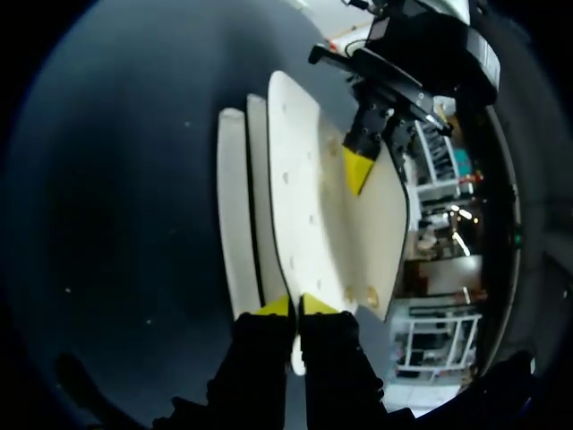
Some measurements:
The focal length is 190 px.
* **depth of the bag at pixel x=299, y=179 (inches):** 5.0
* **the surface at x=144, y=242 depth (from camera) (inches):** 3.3
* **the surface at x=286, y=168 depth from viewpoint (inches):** 4.5
